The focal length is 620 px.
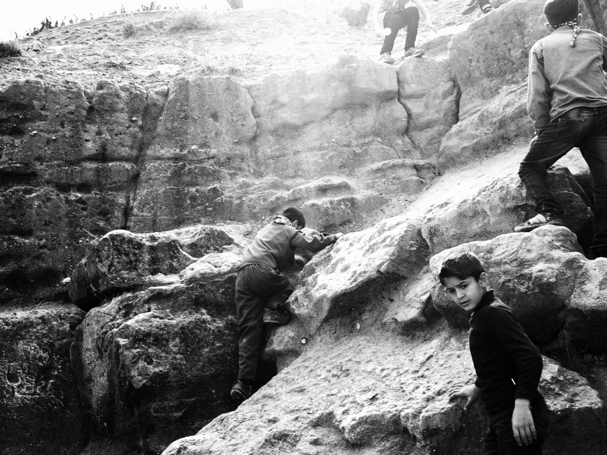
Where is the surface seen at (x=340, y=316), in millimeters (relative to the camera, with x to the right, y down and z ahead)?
(338, 804, 5605)

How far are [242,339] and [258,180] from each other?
294cm

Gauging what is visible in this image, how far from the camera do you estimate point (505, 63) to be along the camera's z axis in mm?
7957

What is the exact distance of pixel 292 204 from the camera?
7852mm

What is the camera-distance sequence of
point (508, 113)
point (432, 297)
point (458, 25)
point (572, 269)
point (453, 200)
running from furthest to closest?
point (458, 25)
point (508, 113)
point (453, 200)
point (432, 297)
point (572, 269)

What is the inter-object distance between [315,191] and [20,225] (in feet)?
11.8

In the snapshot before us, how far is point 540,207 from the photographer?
16.2 ft

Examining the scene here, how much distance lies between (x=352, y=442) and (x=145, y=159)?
5.34m

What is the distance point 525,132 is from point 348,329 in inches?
136

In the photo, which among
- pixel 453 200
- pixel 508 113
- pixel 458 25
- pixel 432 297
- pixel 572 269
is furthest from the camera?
pixel 458 25

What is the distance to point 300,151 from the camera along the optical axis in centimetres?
850

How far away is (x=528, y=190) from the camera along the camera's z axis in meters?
5.14

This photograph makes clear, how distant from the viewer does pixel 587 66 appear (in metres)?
5.11

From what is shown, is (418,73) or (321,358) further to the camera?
(418,73)

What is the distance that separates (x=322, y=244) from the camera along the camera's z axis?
6531 millimetres

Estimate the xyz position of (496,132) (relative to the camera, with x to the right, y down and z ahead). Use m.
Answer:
(2.32, -1.14, 7.45)

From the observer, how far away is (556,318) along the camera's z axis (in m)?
4.06

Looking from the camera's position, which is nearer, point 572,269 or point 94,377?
point 572,269

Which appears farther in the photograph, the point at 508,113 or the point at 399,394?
the point at 508,113

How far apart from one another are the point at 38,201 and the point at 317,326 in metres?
4.06

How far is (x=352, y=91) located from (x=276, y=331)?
155 inches

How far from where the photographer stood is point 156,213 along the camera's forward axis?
799 cm

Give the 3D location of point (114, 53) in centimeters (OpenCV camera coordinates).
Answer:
(-337, -311, 1105)
